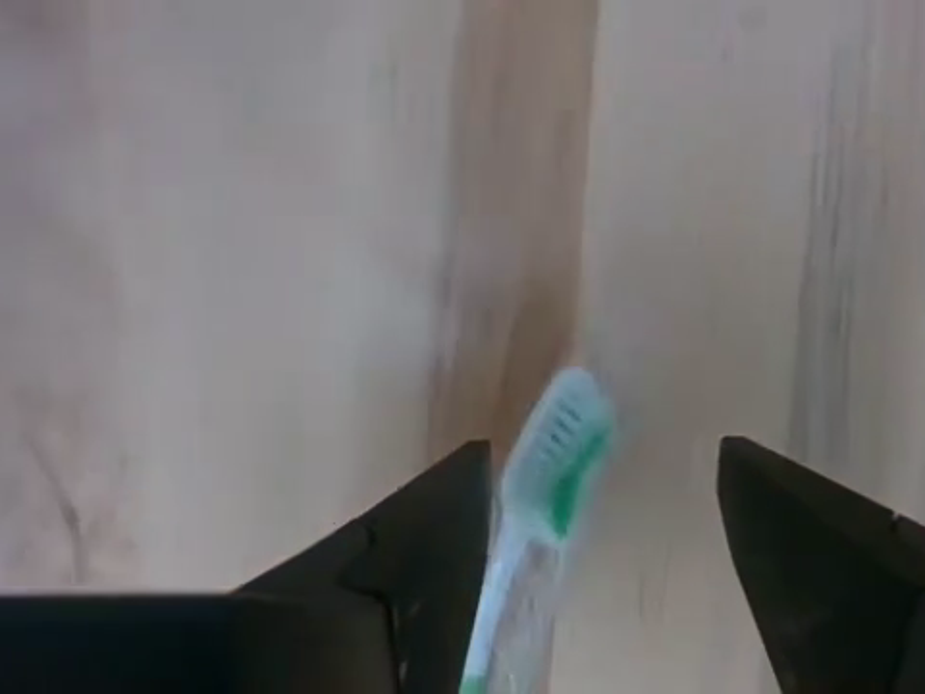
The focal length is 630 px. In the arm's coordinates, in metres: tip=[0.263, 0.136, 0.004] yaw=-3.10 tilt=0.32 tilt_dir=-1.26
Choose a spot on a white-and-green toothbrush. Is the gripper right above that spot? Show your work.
White-and-green toothbrush: pixel (555, 453)
Where the gripper would land: (613, 445)
Offset right in the picture ~ -0.011 m
Offset up in the picture ~ -0.002 m
Picture right, in the arm's axes = (cos(yaw), sin(yaw)) = (cos(-3.10), sin(-3.10)) = (-0.999, -0.042)
Picture up, in the arm's axes = (-sin(yaw), cos(yaw)) = (0.042, -0.999)
Move = offset right * picture right + offset up * picture up = -0.011 * (-0.999, -0.042) + (-0.002) * (0.042, -0.999) = (0.011, 0.002) m
New position = tip + move = (0.263, 0.136) + (0.011, 0.002) = (0.274, 0.138) m
Distance to move = sqrt(0.011**2 + 0.002**2) = 0.011 m
Lined up (within 0.02 m)? 0.011 < 0.02, so yes
